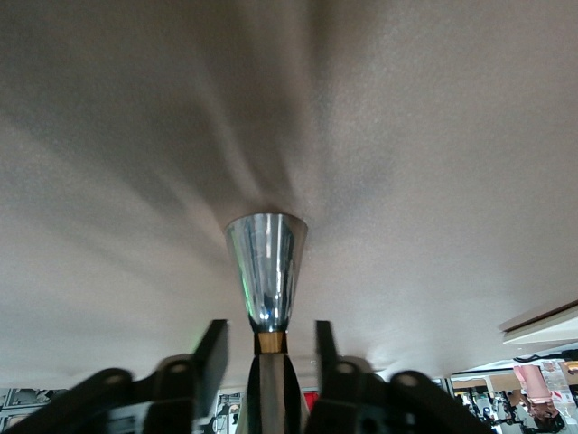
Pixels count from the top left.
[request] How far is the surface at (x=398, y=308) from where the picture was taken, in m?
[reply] 0.333
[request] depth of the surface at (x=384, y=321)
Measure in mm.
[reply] 382
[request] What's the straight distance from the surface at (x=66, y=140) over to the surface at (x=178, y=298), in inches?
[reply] 6.8
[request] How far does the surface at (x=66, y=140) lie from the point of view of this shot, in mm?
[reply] 106
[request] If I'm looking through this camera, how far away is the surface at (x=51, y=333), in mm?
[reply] 325
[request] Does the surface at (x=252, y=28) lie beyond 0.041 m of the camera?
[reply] Yes.
